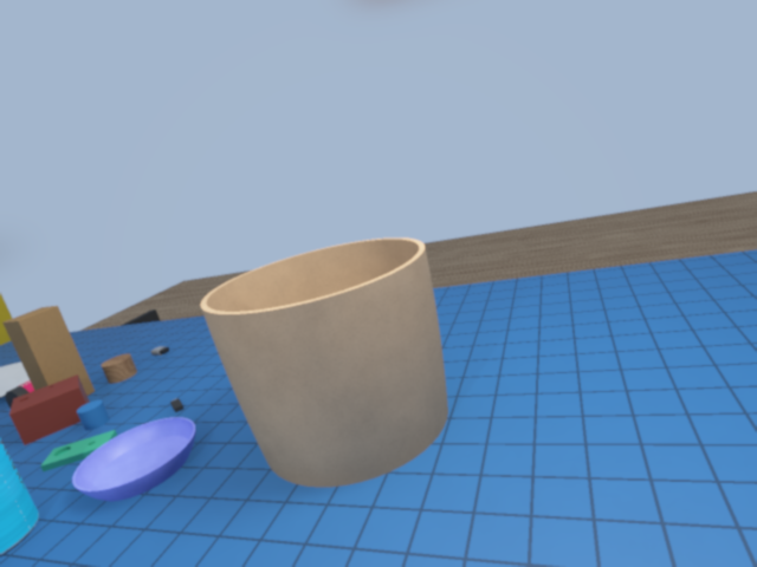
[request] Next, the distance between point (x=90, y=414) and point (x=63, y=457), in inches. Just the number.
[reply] 3.0
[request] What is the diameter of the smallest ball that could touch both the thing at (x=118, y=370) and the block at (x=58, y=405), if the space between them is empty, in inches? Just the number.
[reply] 2.3
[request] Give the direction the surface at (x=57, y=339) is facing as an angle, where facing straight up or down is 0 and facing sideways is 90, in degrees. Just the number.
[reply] 90
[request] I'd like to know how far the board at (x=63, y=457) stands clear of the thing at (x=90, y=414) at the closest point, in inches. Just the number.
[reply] 1.6
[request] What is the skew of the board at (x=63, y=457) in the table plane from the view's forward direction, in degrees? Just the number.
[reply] 81
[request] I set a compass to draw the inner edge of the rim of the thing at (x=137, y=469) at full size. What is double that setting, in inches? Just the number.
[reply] 4.5
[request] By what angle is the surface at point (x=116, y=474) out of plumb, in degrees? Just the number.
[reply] 90
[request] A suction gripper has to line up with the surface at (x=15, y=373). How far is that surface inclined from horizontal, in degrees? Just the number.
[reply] 14
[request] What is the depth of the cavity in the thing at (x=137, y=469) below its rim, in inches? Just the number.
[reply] 0.7
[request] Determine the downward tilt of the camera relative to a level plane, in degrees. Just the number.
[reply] 15
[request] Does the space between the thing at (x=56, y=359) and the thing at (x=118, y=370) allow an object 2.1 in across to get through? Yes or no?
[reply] no
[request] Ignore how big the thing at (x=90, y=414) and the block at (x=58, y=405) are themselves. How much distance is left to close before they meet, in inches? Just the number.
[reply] 0.7
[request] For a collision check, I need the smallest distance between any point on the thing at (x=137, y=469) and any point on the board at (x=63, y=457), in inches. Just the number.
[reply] 1.3
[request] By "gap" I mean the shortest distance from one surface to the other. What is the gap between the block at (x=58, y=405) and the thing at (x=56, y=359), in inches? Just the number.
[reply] 0.4
